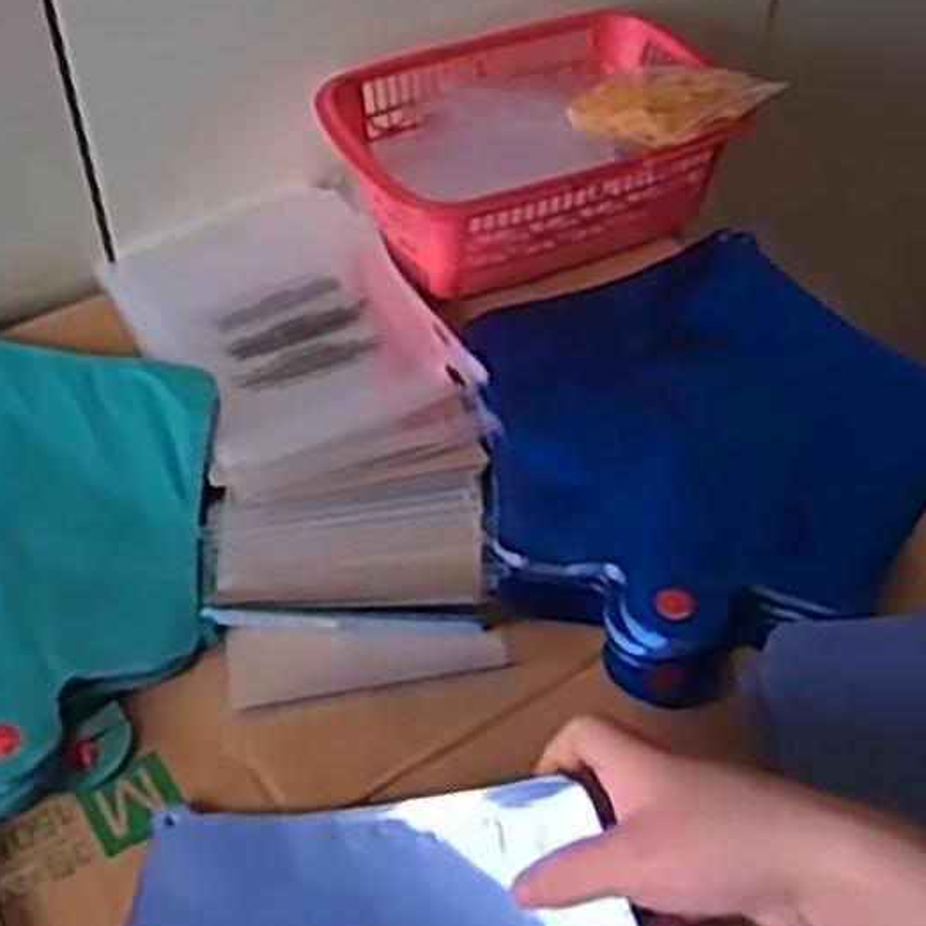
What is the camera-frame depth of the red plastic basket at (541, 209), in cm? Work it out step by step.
Edge pixels: (347, 167), (704, 58)
Real size across the line of sight ≈ 20.6 cm
Size in the image = √((704 − 347)² + (167 − 58)²) = 373 px
Focal length ≈ 1380 px
Depth = focal length × real size ÷ size in the image = 1380 × 20.6 ÷ 373 = 76.2 cm
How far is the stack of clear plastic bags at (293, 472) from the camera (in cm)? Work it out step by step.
Edge pixels: (254, 200), (407, 684)
Real size across the line of sight ≈ 24.9 cm
Size in the image = √((407 − 254)² + (684 − 200)²) = 508 px
Depth = focal length × real size ÷ size in the image = 1380 × 24.9 ÷ 508 = 67.6 cm
